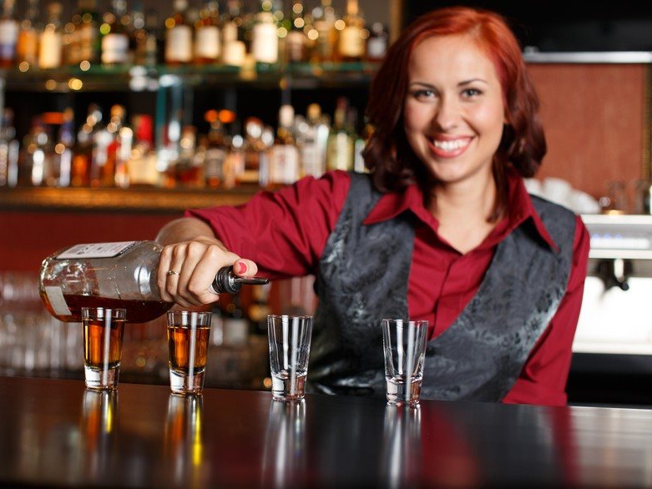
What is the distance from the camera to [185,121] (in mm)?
3357

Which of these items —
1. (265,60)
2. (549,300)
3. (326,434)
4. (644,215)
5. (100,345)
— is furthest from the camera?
(265,60)

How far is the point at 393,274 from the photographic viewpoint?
1.63m

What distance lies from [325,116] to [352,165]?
289 mm

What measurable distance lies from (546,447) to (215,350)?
2.15 m

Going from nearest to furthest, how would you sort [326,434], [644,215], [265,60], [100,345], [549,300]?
[326,434] → [100,345] → [549,300] → [644,215] → [265,60]

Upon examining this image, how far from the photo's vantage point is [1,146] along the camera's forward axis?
11.0 ft

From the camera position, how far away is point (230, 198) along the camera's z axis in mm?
2980

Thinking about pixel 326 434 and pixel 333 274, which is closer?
pixel 326 434

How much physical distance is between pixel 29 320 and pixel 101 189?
19.6 inches

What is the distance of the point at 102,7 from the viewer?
11.2ft

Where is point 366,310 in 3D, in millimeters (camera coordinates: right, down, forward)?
(71, 117, 1599)

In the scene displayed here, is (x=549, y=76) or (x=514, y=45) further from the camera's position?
(x=549, y=76)

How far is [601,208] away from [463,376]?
4.27 ft

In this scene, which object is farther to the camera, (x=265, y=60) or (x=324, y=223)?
(x=265, y=60)

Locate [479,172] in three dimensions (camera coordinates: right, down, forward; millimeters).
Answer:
(290, -137, 1715)

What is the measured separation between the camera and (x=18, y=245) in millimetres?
3571

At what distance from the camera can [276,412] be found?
946 millimetres

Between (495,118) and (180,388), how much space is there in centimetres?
85

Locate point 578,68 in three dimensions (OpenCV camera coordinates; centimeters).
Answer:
(80, -56, 289)

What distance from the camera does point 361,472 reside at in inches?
25.6

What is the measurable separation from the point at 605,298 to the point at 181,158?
4.85 ft

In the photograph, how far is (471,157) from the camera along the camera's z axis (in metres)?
1.63
